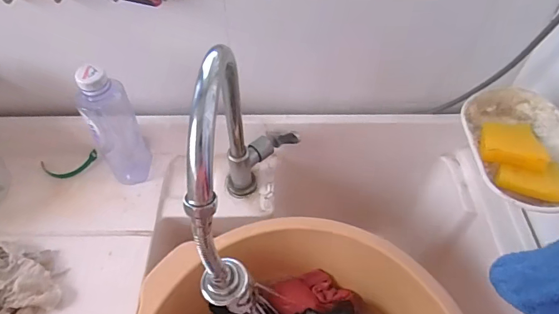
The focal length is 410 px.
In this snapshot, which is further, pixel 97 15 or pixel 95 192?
pixel 97 15

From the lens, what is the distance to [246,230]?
514 mm

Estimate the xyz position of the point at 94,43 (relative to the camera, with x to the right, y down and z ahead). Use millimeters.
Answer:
(-307, -190, 663)

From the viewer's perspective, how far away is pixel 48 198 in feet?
1.876

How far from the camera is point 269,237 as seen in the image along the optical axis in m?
0.525

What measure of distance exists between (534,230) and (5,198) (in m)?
0.694

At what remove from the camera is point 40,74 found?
0.635m

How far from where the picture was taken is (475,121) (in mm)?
438

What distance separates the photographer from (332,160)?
2.200ft

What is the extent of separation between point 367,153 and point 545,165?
288 mm

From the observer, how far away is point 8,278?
0.469m

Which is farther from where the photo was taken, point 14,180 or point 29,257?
point 14,180

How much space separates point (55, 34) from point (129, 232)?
0.339 metres

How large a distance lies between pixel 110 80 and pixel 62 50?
0.816 feet

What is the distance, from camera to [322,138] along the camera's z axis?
2.038 feet

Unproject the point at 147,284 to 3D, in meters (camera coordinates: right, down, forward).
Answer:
(-0.150, 0.144, 0.473)

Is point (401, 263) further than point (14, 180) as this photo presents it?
No

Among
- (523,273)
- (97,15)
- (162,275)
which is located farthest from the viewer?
(97,15)

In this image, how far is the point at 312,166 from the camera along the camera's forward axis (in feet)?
2.215

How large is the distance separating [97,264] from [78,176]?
14.7cm

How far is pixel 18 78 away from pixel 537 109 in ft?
2.296

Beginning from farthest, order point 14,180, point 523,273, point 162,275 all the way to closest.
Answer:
point 14,180 → point 162,275 → point 523,273

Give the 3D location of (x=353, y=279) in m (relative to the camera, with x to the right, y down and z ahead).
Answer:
(0.100, 0.165, 0.574)
